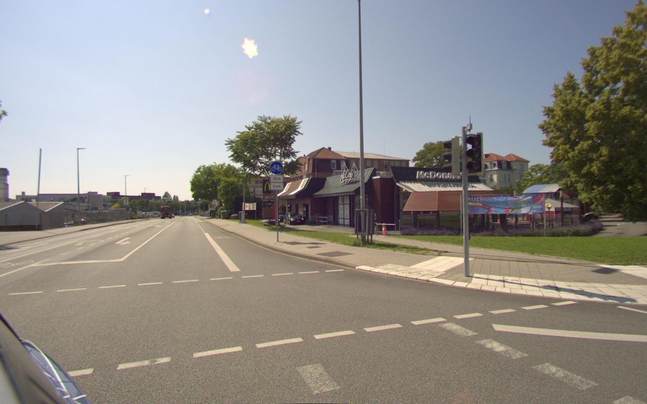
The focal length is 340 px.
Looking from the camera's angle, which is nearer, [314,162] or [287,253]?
[287,253]

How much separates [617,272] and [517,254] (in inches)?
96.4

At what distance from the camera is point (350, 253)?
399 inches

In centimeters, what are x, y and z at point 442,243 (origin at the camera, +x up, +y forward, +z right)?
(-165, 1332, 492)

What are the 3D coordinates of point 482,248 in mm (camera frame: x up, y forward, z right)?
(-1568, 11407, 5562)

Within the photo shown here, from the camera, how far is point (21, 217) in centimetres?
3758

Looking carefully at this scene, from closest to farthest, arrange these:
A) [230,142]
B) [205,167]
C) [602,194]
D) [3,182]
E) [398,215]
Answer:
[602,194] < [230,142] < [398,215] < [3,182] < [205,167]

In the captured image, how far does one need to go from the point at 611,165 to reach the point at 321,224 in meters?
24.5

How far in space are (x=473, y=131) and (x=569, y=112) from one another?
51.0 feet

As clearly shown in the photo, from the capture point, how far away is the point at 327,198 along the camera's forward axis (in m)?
39.4

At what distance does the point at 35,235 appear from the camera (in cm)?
2527

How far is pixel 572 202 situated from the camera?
34.0 metres

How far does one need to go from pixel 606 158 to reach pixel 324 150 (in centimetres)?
6509

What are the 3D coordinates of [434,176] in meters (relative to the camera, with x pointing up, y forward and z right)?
(2.03, 29.48, 10.14)

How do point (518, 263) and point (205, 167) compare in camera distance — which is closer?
point (518, 263)

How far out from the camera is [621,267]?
7.68 meters

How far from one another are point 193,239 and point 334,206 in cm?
2190

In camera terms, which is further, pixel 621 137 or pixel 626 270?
pixel 621 137

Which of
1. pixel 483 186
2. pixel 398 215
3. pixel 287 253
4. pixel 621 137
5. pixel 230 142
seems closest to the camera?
pixel 287 253

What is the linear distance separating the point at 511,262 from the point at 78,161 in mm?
47067

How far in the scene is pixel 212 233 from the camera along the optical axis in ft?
75.1

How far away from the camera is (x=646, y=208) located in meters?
16.8

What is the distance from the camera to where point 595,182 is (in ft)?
63.6
